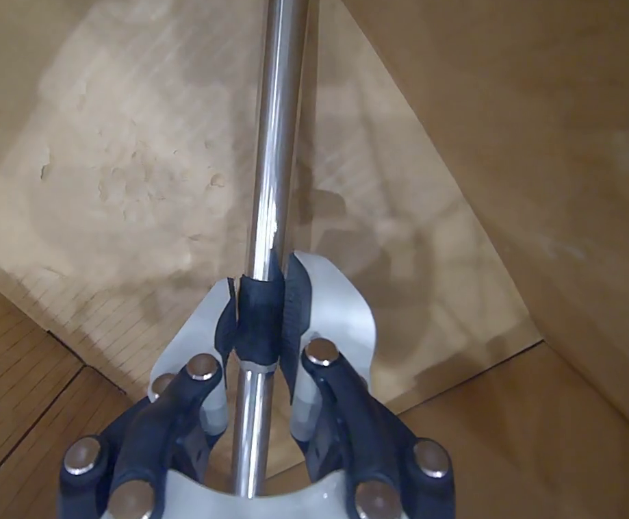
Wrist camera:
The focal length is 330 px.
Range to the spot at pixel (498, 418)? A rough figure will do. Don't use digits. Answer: Seven inches.
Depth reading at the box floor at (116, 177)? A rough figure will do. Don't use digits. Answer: Six inches.
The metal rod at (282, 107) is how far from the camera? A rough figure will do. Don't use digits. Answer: Five inches.
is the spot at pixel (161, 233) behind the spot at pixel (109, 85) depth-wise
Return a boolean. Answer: True
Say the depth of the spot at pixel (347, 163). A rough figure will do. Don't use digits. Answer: Six inches.
